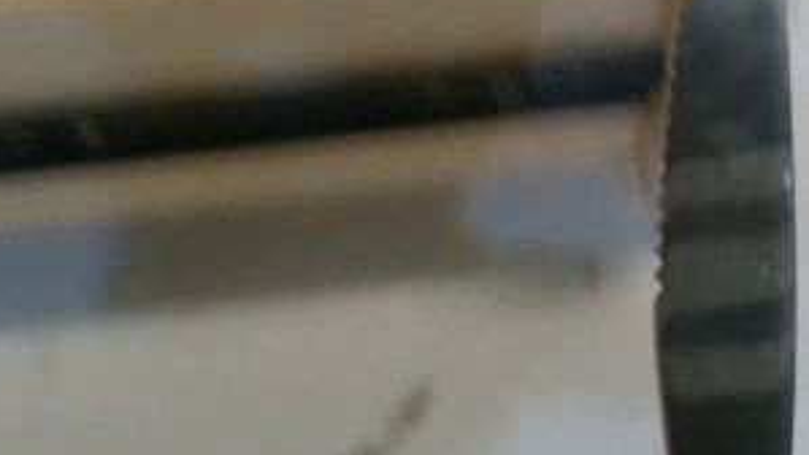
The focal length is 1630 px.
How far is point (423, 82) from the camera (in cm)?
36.1
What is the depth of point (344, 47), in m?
0.34
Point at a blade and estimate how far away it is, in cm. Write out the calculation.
Position in the image: (723, 307)
Edges: (666, 173), (791, 173)
Size in the image = 791 - 666 = 125 px
Physical size ~ 1.3 cm
Distance from the camera = focal length * physical size / size in the image = 1630 * 1.3 / 125 = 17.0 cm
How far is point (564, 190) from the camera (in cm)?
44.2
